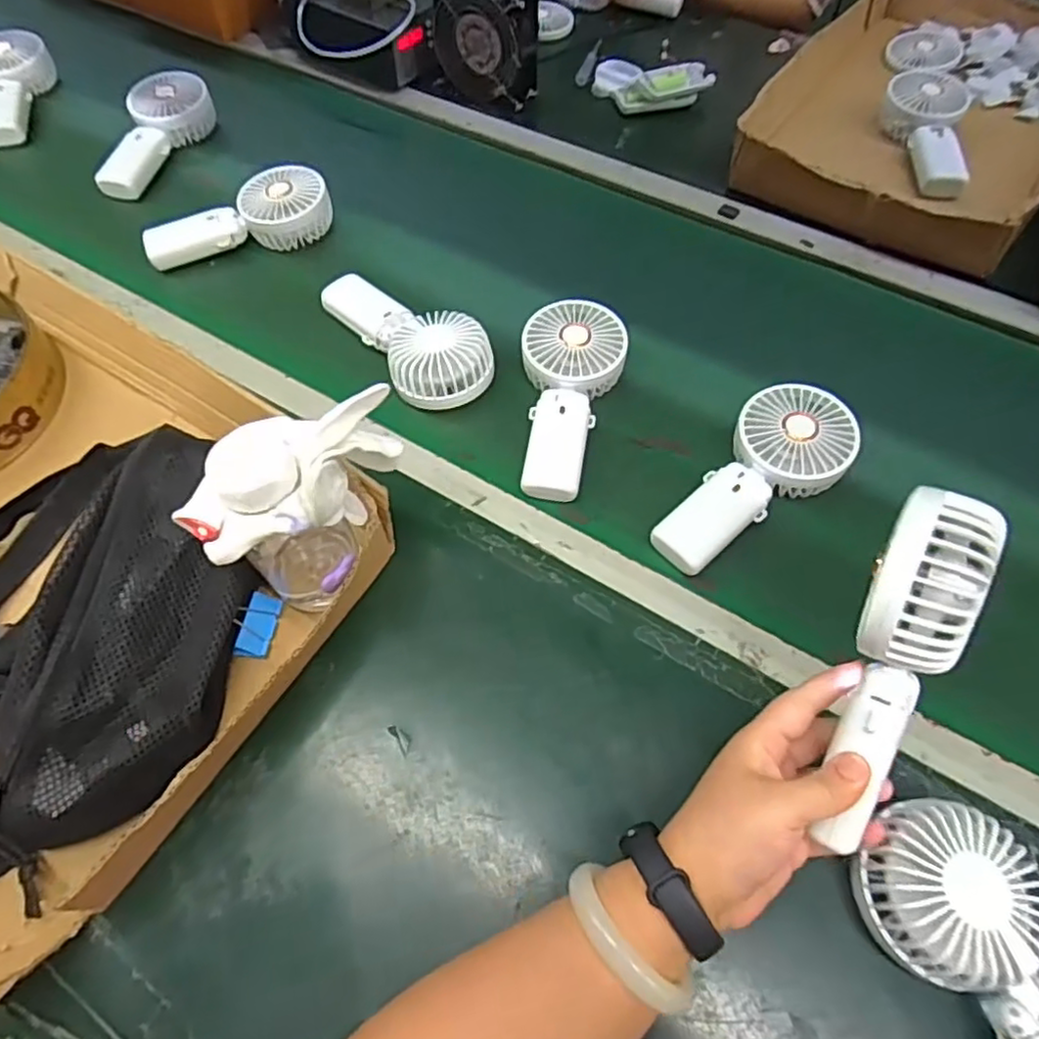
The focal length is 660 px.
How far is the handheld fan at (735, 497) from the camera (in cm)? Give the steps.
Edge pixels: (832, 393), (679, 572)
Physical size ≈ 17.8 cm
Apparent size = sqrt((832 - 679)^2 + (572 - 393)^2) = 235 px
Distance from the camera = focal length * physical size / apparent size = 660 * 17.8 / 235 = 50.0 cm
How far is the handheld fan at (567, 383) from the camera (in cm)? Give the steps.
Edge pixels: (569, 299), (569, 502)
Physical size ≈ 16.7 cm
Apparent size = 502 - 299 = 203 px
Distance from the camera = focal length * physical size / apparent size = 660 * 16.7 / 203 = 54.3 cm
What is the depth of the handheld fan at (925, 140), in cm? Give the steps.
Edge pixels: (926, 70), (926, 198)
Physical size ≈ 14.3 cm
Apparent size = 198 - 70 = 128 px
Distance from the camera = focal length * physical size / apparent size = 660 * 14.3 / 128 = 73.7 cm
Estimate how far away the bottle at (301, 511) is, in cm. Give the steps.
Edge pixels: (387, 384), (276, 593)
Physical size ≈ 15.0 cm
Apparent size = sqrt((387 - 276)^2 + (593 - 384)^2) = 237 px
Distance from the camera = focal length * physical size / apparent size = 660 * 15.0 / 237 = 41.8 cm
